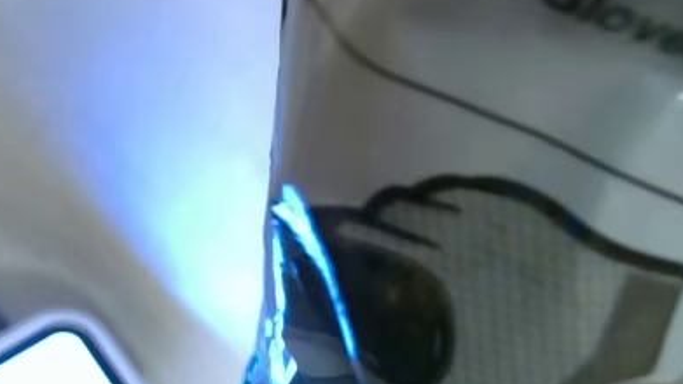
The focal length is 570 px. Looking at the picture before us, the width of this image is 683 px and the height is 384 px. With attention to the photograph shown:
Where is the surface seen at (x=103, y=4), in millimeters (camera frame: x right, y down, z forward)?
(-107, -85, 255)

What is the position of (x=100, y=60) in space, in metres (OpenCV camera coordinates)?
(-0.112, -0.062, 0.266)

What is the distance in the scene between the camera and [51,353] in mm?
268

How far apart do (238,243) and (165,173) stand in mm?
49

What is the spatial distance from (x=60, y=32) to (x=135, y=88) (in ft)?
0.145

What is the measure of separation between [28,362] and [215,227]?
101mm

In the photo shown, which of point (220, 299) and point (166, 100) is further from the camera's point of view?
point (220, 299)

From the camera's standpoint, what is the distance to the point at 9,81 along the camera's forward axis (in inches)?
11.22

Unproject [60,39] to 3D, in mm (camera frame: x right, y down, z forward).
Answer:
(-132, -72, 268)

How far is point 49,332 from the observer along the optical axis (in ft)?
0.896

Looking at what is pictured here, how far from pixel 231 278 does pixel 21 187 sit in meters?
0.125

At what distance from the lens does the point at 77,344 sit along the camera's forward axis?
0.276 metres

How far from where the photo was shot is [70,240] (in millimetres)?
311

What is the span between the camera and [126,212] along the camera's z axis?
0.964 ft

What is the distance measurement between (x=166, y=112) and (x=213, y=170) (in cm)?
3.4

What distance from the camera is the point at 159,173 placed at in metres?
0.280

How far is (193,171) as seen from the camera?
0.899 ft

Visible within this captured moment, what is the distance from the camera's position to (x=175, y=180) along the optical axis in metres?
0.279

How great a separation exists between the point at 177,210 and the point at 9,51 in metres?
0.112

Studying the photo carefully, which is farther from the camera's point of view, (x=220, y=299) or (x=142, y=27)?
(x=220, y=299)
